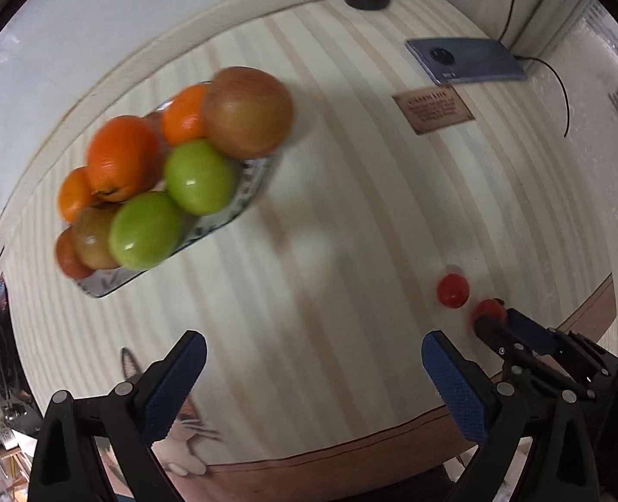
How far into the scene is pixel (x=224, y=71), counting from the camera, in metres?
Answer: The camera is 0.135 metres from pixel (x=224, y=71).
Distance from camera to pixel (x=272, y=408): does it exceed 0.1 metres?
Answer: Yes.
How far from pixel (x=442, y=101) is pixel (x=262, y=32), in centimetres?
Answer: It's about 22.3 centimetres.
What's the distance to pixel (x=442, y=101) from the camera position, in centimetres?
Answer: Maybe 20.4 centimetres.
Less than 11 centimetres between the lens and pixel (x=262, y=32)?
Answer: No.
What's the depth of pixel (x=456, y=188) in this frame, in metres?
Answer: The depth is 0.196 metres.
